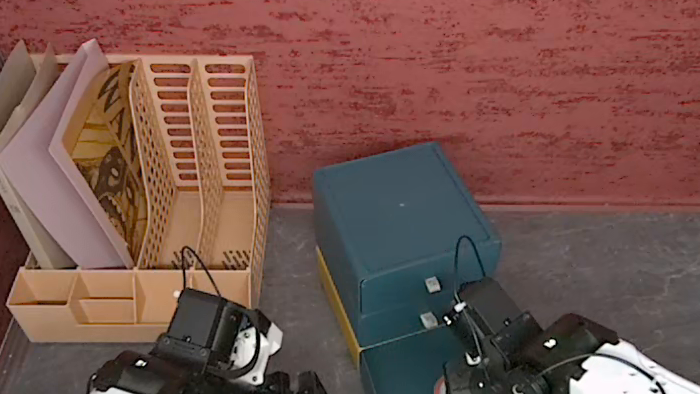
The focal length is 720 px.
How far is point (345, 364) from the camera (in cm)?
103.6
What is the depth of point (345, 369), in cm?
103.3
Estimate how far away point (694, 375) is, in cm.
103.9
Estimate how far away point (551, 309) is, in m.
1.122
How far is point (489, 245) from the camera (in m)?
0.894
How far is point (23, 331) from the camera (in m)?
1.036
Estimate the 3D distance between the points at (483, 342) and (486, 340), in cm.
0.3
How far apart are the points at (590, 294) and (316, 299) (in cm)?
42.8
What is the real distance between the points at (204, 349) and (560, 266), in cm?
68.6
